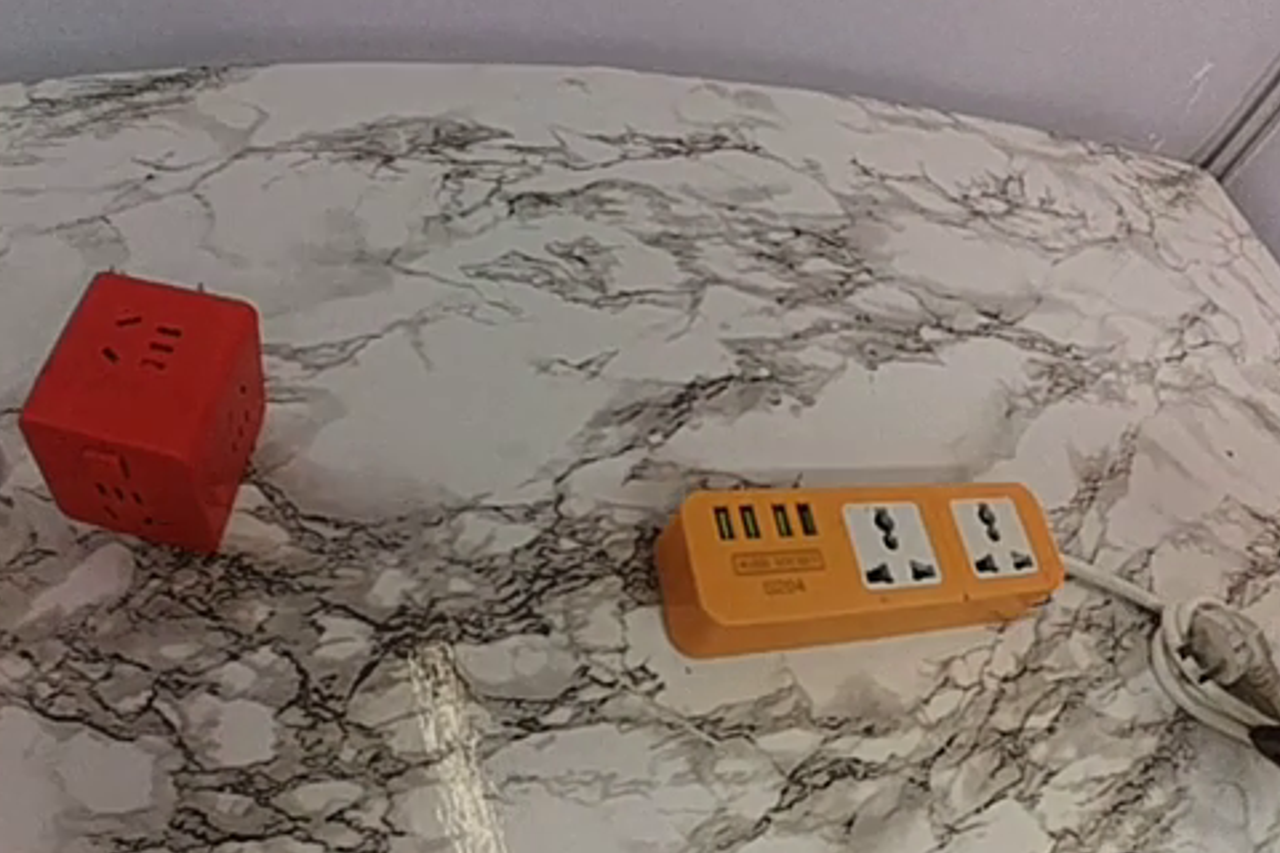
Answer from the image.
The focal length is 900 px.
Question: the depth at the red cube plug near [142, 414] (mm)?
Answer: It's about 218mm away.

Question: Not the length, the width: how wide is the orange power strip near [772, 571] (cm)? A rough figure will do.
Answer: Just about 5cm.

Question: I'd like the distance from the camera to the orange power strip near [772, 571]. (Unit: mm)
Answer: That's 295mm.

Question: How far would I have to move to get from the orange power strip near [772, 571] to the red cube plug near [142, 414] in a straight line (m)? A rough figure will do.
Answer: approx 0.20m

